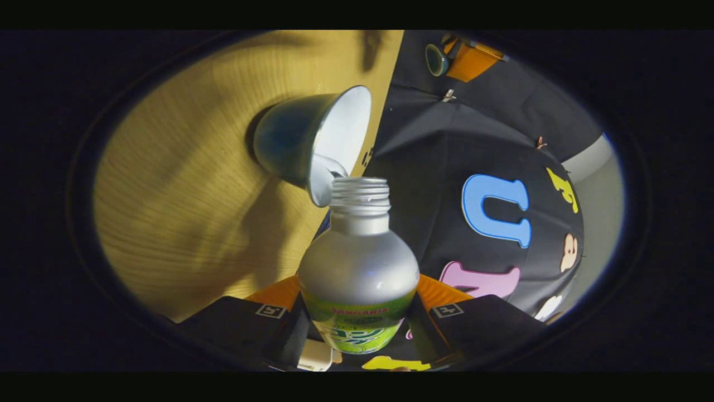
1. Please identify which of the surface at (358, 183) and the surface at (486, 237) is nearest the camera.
the surface at (358, 183)
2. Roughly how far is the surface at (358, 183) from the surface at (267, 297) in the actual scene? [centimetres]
9.4 cm
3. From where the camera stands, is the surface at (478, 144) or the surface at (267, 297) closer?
the surface at (267, 297)
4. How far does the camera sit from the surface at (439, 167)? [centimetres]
49.1 cm
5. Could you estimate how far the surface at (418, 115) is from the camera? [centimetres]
48.1 cm
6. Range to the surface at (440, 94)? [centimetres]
43.3 cm
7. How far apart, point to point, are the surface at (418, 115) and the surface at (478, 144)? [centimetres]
22.0 cm
